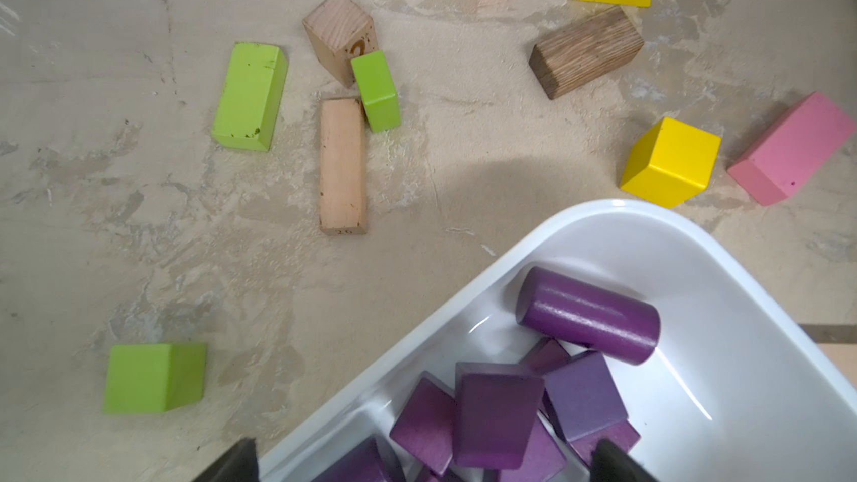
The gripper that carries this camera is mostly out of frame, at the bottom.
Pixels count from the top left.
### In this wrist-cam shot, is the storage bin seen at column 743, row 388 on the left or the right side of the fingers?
Going by the photo, right.

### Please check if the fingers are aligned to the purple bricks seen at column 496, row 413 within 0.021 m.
no

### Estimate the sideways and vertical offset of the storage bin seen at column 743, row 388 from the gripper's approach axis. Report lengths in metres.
The sideways and vertical offset from the gripper's axis to the storage bin seen at column 743, row 388 is 0.140 m to the right and 0.026 m down.

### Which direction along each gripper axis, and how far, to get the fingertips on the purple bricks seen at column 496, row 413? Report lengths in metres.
It's 0.028 m to the right, 0.023 m down and 0.032 m forward.

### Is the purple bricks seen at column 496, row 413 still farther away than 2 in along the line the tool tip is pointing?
no

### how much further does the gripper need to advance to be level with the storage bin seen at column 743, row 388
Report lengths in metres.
About 0.047 m along the axis.

